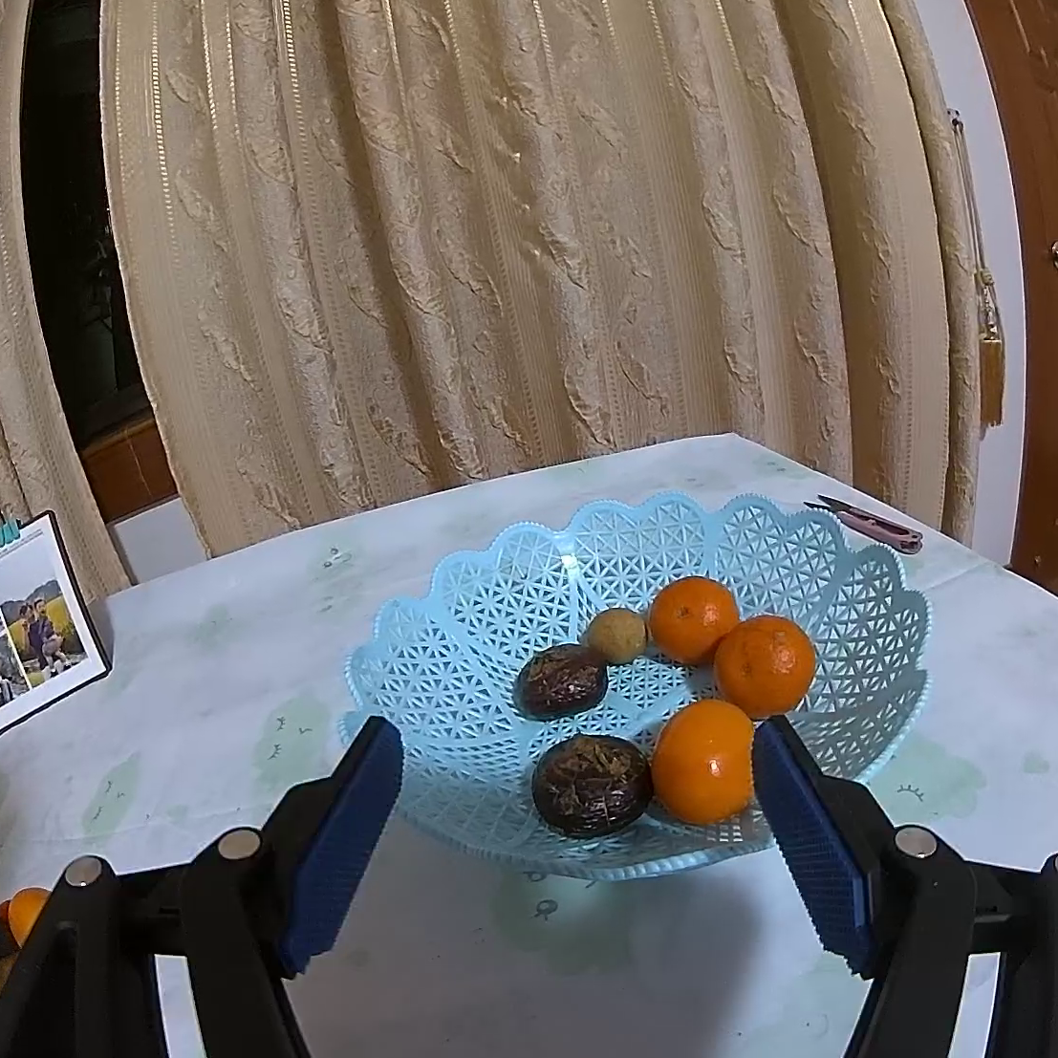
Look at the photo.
Which is the closer of the two, the light blue lattice basket at <442, 658> or the dark round fruit at <591, 783>?
the dark round fruit

The dark round fruit at <591, 783> width, in cm?
3.9cm

the depth at the orange at <702, 757>, in cm?
17.0cm

dist the light blue lattice basket at <442, 658> to the orange at <702, 757>, in cm?
13.0cm

